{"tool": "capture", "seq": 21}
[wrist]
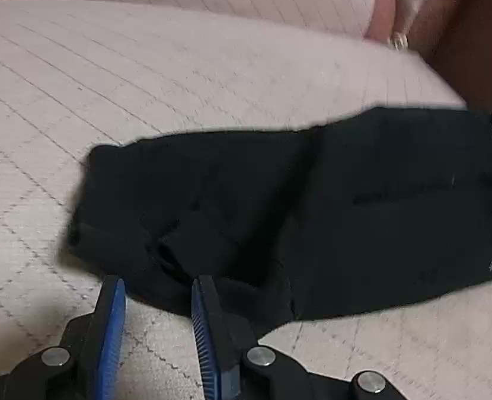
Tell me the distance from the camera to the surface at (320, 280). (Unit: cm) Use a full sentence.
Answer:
From the viewpoint of this photo, the surface at (320, 280) is 19.7 cm away.
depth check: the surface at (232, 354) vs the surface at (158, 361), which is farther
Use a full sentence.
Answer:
Between the surface at (232, 354) and the surface at (158, 361), the greater distance from the camera belongs to the surface at (158, 361).
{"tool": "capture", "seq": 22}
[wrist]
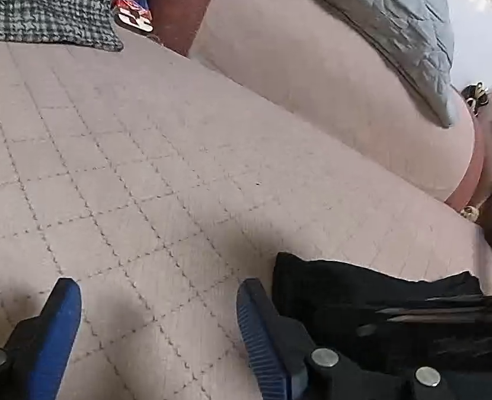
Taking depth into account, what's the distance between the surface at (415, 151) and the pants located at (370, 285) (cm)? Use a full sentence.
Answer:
Taking depth into account, the surface at (415, 151) and the pants located at (370, 285) are 48.1 cm apart.
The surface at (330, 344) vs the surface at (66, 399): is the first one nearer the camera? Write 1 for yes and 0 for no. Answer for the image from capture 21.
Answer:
0
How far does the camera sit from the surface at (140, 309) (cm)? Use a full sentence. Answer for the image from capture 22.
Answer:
The picture puts the surface at (140, 309) at a depth of 16.9 cm.
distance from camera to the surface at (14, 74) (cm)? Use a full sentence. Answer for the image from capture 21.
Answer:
The surface at (14, 74) is at a depth of 26.0 cm.
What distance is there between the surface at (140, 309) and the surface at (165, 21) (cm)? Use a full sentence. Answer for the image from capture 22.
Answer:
The surface at (165, 21) lies at a distance from the surface at (140, 309) of about 47.7 cm.
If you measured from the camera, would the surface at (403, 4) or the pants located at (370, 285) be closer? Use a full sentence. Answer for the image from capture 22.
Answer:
Weighing the surface at (403, 4) against the pants located at (370, 285) for camera distance, the nearer is the pants located at (370, 285).
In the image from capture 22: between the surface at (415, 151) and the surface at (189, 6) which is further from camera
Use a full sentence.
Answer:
Measured from the camera, the farther of the surface at (415, 151) and the surface at (189, 6) is the surface at (415, 151).
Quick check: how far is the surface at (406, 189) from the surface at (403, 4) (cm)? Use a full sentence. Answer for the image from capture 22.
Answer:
The real-world distance between the surface at (406, 189) and the surface at (403, 4) is approximately 31.5 cm.
